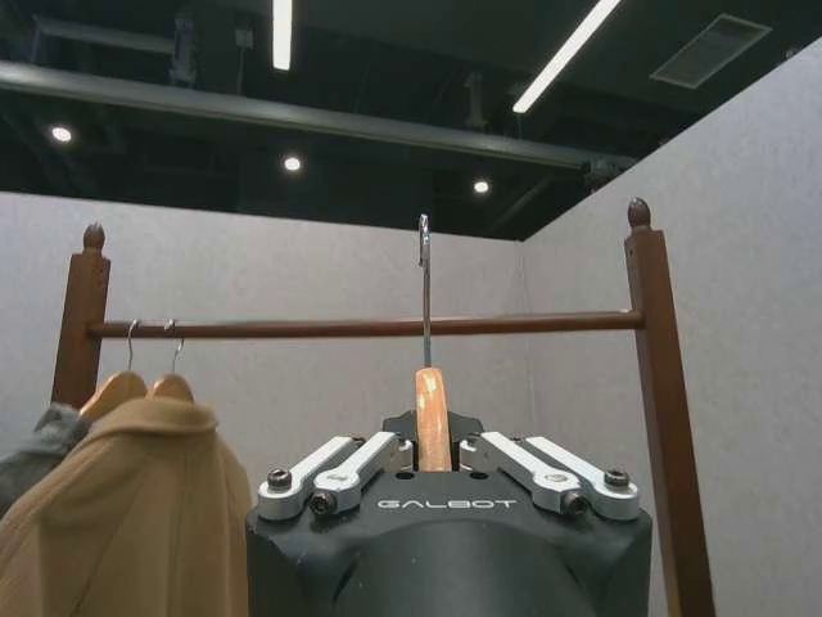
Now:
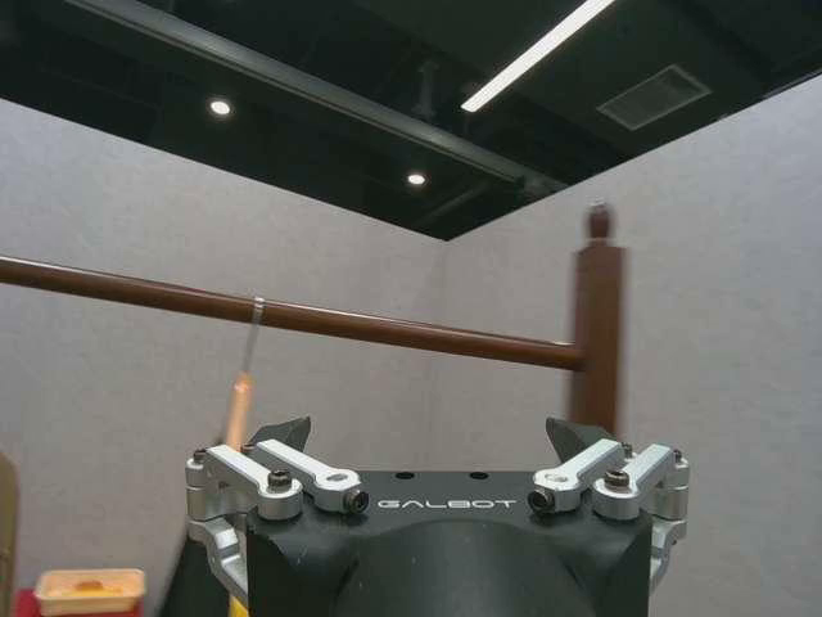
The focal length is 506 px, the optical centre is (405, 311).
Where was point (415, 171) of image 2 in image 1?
[479, 180]
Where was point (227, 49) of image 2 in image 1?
[292, 113]
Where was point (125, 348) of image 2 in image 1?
[262, 389]
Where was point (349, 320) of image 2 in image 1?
[463, 322]
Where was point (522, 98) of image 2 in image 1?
[570, 86]
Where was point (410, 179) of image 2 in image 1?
[476, 188]
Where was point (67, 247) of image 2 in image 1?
[204, 313]
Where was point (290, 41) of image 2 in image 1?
[342, 90]
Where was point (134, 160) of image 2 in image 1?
[241, 230]
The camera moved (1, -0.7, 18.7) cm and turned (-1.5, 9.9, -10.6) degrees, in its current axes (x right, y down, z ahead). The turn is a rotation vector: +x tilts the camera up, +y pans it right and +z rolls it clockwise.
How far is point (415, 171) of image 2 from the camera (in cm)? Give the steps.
In image 1: (479, 180)
Lens distortion: small
With the camera's turn undone = (479, 180) rotated by (1.5, -9.9, 10.6) degrees = (416, 176)
Shift in y = 176 - 171 = 5 px, too small to triangulate
Estimated depth ~ 571.1 cm
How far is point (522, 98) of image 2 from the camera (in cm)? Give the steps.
In image 1: (570, 86)
Lens distortion: small
With the camera's turn undone = (570, 86) rotated by (1.5, -9.9, 10.6) degrees = (517, 106)
Shift in y = 106 - 98 = 8 px, too small to triangulate
Estimated depth ~ 428.6 cm
